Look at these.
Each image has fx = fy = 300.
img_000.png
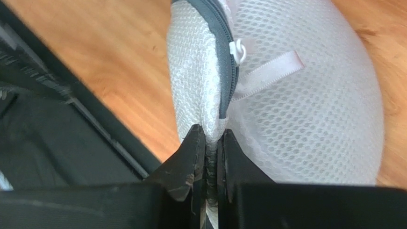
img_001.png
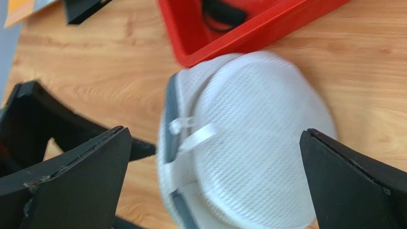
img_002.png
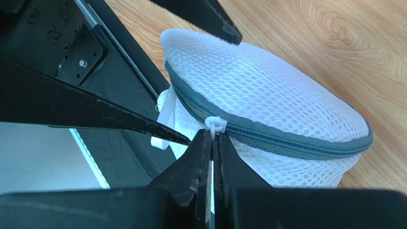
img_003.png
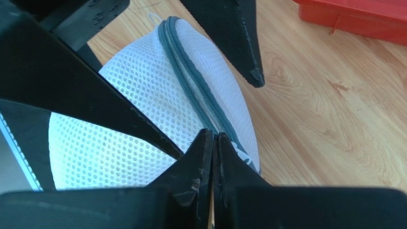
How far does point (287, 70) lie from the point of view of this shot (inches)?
In camera coordinates, point (287, 70) has a depth of 13.6 inches.
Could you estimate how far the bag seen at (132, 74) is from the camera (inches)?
The bag seen at (132, 74) has a depth from the camera of 8.0 inches.
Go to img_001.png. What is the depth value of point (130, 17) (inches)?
Point (130, 17) appears at a camera distance of 19.3 inches.
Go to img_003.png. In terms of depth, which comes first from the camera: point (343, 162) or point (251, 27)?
Between point (343, 162) and point (251, 27), the one that comes first in depth is point (251, 27).
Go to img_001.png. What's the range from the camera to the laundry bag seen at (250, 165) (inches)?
From the lens, the laundry bag seen at (250, 165) is about 9.8 inches away.
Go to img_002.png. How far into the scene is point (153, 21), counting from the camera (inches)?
Point (153, 21) has a depth from the camera of 15.0 inches.
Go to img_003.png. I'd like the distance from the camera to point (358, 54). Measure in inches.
The camera depth at point (358, 54) is 13.0 inches.
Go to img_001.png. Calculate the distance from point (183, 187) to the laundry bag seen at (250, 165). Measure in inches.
Measured point to point, point (183, 187) and the laundry bag seen at (250, 165) are 2.2 inches apart.
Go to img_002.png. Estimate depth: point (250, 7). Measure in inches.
The camera is separated from point (250, 7) by 12.6 inches.
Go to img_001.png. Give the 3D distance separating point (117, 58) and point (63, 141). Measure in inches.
Straight-line distance, point (117, 58) to point (63, 141): 10.1 inches.
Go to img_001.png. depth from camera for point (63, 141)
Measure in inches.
Point (63, 141) appears at a camera distance of 10.4 inches.
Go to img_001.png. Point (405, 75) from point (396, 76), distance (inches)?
The estimated distance from point (396, 76) to point (405, 75) is 0.3 inches.
